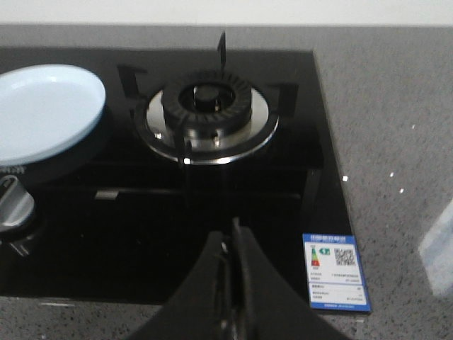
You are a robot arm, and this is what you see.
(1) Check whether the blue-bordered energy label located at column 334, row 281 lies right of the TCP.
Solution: yes
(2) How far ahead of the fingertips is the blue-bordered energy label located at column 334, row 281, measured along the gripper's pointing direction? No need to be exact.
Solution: ~14 centimetres
